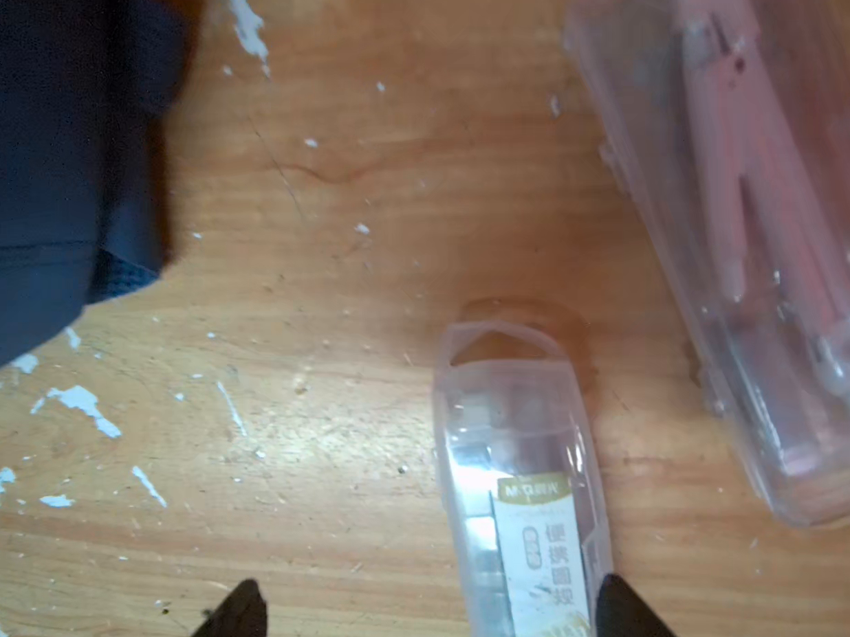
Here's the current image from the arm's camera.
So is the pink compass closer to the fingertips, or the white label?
The white label.

